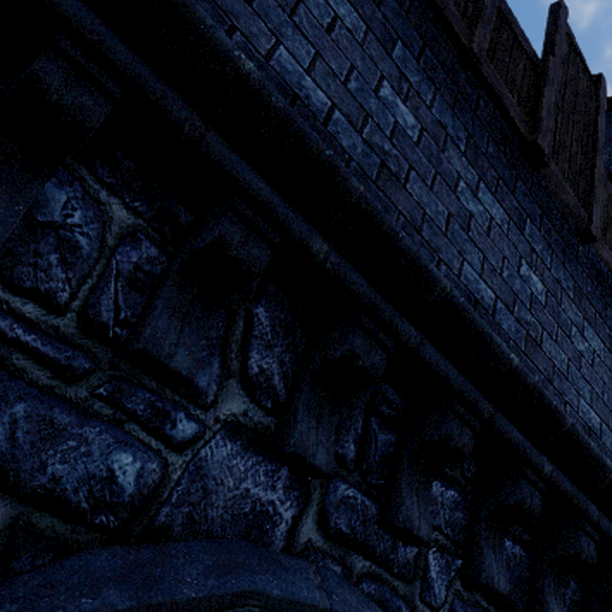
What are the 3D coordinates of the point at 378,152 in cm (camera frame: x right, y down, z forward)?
(42, -92, 327)

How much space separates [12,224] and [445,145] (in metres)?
2.91

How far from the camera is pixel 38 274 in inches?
87.8

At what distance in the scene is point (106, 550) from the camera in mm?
2216

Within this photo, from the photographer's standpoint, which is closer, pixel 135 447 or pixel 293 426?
pixel 135 447

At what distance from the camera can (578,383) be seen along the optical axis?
191 inches

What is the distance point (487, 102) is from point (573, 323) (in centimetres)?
203

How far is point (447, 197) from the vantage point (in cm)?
377

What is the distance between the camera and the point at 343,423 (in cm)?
345

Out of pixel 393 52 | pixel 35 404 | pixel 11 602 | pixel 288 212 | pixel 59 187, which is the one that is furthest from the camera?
pixel 393 52

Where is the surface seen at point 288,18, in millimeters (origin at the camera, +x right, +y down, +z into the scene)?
(-97, -1547, 2864)

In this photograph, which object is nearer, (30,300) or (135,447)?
(30,300)

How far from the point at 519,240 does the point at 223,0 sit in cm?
299

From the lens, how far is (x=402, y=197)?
11.1 ft

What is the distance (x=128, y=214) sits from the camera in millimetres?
2567

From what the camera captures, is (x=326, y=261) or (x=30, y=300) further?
(x=326, y=261)

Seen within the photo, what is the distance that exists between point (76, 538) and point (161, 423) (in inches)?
22.7

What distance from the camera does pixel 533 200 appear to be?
4801mm

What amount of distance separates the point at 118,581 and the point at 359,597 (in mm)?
1535

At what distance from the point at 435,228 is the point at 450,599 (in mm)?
2508

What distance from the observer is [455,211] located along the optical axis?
12.6 ft

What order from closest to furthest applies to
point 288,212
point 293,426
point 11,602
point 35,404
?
1. point 11,602
2. point 35,404
3. point 288,212
4. point 293,426

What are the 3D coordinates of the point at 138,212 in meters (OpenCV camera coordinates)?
(-0.82, -0.46, 2.61)
